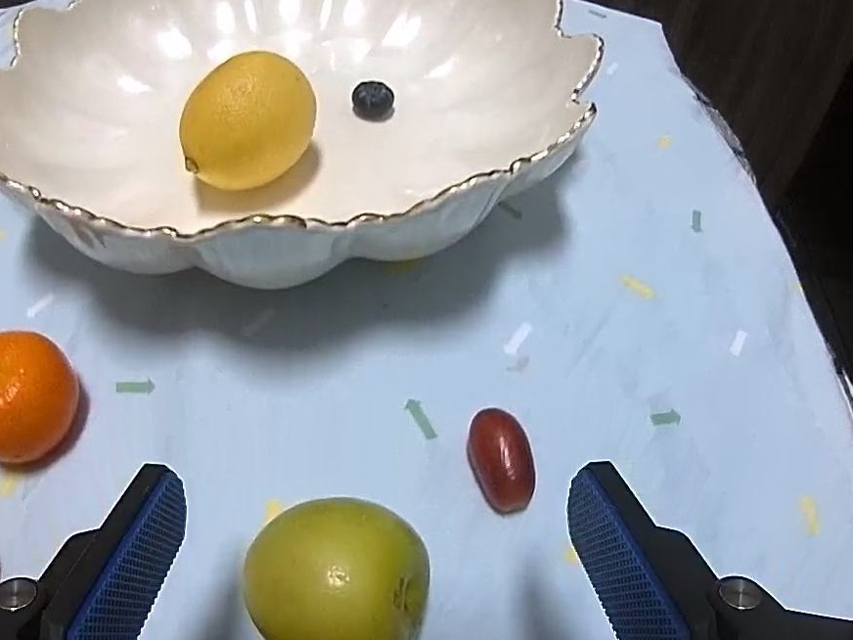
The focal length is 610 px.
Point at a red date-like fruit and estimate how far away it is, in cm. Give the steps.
Position in the image: (502, 458)
Endpoints: (484, 409), (518, 512)
Apparent size = √((518 − 484)² + (512 − 409)²) = 108 px
Physical size ≈ 3.4 cm
Distance = focal length × physical size ÷ apparent size = 610 × 3.4 ÷ 108 = 19.2 cm
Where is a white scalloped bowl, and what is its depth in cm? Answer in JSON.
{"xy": [74, 94], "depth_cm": 26.8}
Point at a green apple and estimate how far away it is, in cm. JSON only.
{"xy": [336, 585], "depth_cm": 12.6}
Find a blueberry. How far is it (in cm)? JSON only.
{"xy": [373, 99], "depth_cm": 28.0}
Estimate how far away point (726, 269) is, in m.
0.237
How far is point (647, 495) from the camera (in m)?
0.180
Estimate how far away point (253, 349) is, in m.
0.213
